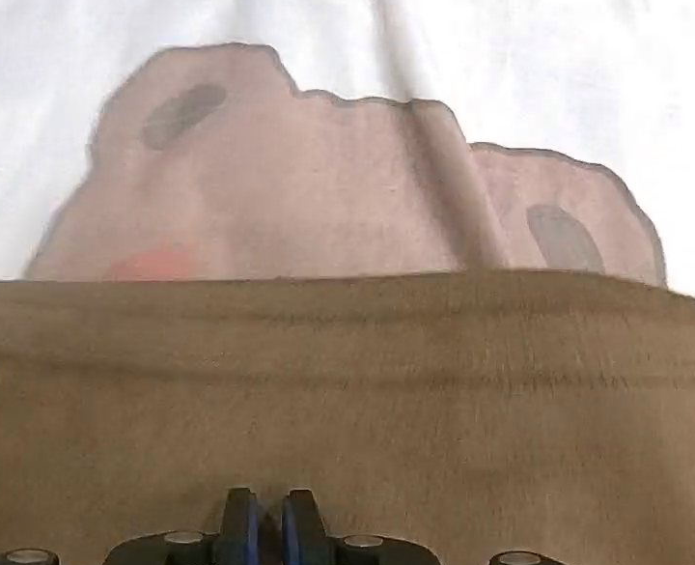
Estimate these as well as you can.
Q: Give a pixel on the white bedsheet, and its distance along the optical axis in cm.
A: (377, 0), 25 cm
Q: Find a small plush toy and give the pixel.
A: Not visible.
Q: From where this photo was taken, how far away is point (632, 291) (cm)? No need to be exact.
A: 17 cm.
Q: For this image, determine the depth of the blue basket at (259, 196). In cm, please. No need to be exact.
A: Not in this picture.
Q: Point to a brown garment, then give the depth in cm.
A: (183, 453), 17 cm
